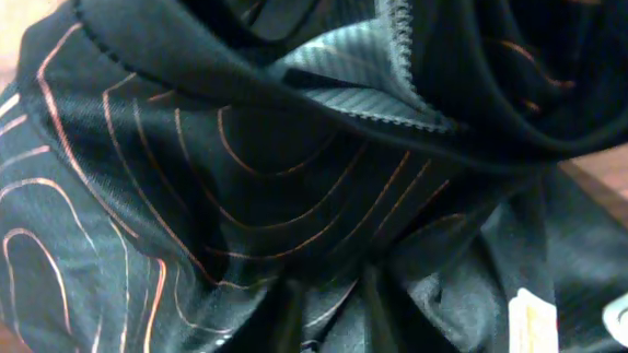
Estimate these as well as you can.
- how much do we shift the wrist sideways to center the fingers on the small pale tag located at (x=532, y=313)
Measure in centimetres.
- 5.4 cm to the right.
